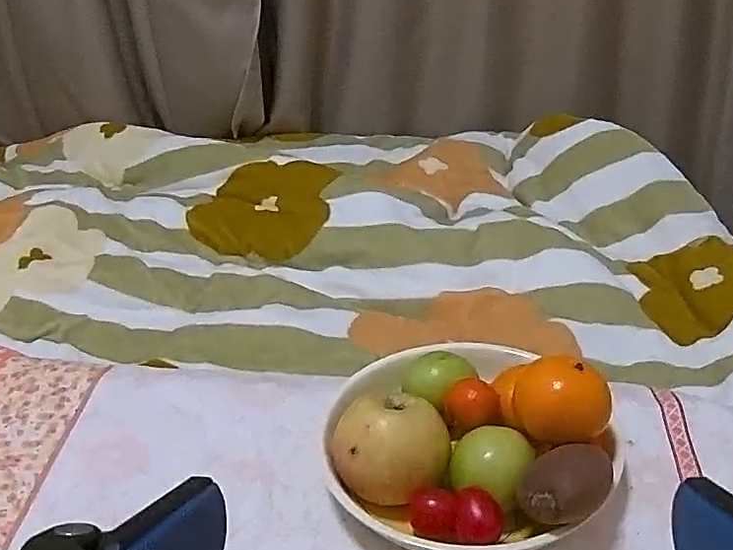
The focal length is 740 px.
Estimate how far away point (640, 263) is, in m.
1.098
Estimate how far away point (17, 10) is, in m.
1.370
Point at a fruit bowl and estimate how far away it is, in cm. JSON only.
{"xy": [391, 521], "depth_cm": 44.3}
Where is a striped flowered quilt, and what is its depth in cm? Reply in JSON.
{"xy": [96, 240], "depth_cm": 109.3}
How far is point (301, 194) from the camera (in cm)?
116.1
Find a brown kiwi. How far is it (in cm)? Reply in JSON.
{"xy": [566, 481], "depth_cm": 39.5}
